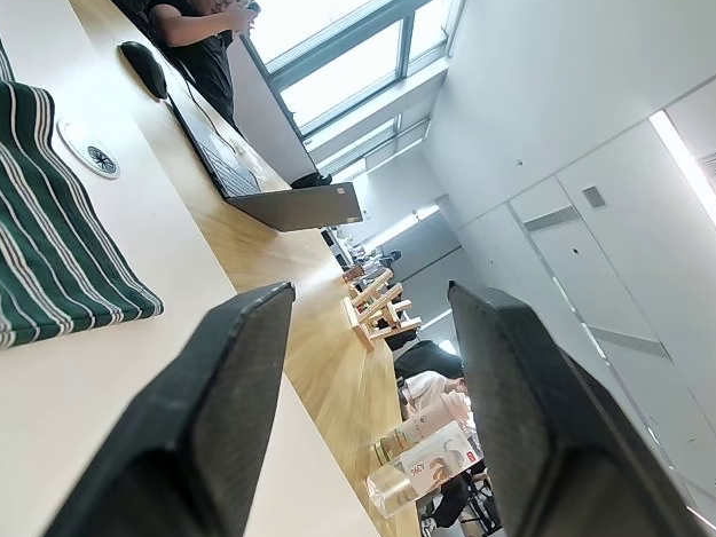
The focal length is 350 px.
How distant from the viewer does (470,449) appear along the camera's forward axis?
1.616 feet

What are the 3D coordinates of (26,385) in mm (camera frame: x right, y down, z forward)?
(-148, 52, 153)

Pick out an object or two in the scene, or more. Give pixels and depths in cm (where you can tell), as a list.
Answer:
- dark mouse (143, 69): 57.6 cm
- open laptop (282, 206)

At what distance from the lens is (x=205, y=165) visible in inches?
24.82

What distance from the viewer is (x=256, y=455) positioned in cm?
7.9

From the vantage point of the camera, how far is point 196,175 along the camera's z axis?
0.558m

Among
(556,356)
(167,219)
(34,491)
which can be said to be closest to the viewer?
(556,356)

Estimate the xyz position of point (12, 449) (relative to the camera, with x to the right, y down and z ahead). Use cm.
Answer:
(-13.7, 7.1, 13.2)

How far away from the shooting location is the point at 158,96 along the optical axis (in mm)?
594

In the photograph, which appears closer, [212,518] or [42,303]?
[212,518]

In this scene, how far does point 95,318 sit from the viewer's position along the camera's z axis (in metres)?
0.203

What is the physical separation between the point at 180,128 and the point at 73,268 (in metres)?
0.498

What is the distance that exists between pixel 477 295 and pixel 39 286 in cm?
21.6

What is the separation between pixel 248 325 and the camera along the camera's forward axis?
74mm

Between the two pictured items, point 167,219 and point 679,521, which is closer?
point 679,521

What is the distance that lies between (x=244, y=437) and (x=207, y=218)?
0.479 meters

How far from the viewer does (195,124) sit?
68.2 centimetres

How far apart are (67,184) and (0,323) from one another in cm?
12.2
